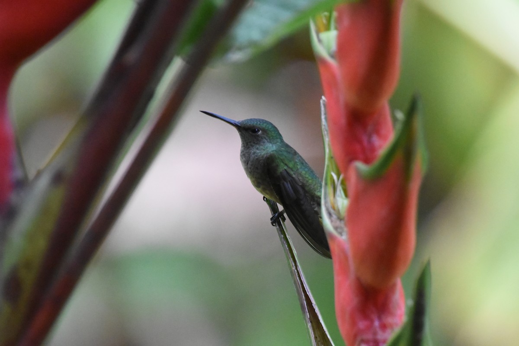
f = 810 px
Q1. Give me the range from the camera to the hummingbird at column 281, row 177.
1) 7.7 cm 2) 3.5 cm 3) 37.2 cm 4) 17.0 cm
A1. 3) 37.2 cm

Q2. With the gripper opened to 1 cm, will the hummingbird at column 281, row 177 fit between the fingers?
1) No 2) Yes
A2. 1) No

